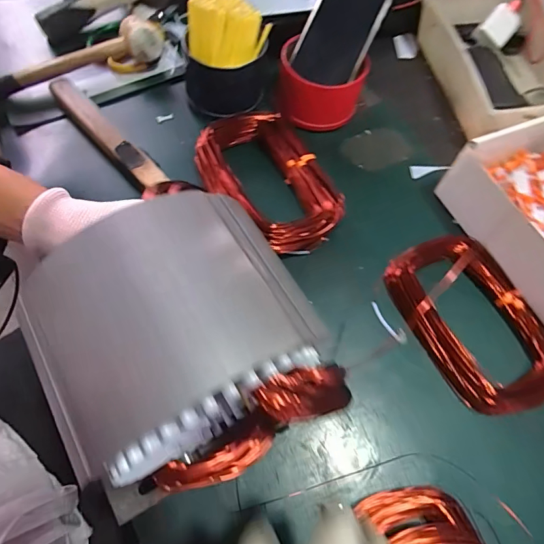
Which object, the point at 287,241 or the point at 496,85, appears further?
the point at 496,85

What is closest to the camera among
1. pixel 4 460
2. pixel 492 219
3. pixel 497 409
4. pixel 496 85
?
pixel 4 460

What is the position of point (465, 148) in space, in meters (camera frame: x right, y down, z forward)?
(0.199, -0.128, 0.426)

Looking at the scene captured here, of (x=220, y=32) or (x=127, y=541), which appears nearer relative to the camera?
(x=127, y=541)

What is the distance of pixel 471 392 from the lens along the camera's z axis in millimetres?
386

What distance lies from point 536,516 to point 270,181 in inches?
15.66

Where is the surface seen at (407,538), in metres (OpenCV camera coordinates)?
(0.099, 0.195, 0.306)

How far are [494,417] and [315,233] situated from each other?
9.11 inches

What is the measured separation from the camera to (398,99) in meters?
0.558

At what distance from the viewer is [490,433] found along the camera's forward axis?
369 mm

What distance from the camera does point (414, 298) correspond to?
41.6 cm

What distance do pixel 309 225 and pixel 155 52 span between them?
311mm

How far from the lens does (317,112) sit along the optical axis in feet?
1.592

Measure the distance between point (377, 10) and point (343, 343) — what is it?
389 millimetres

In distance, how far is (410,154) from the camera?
0.514 m

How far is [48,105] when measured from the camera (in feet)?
1.620

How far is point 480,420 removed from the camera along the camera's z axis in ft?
1.229

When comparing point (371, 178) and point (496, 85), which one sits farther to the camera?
point (496, 85)

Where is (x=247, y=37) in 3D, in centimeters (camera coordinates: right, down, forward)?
(-3.0, -27.6, 47.0)

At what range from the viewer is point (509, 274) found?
1.397 feet

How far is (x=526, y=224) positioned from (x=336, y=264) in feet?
0.612

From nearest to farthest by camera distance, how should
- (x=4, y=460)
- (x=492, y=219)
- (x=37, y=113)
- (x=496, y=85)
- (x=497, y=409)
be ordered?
(x=4, y=460) < (x=497, y=409) < (x=492, y=219) < (x=37, y=113) < (x=496, y=85)

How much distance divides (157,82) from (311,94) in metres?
0.213
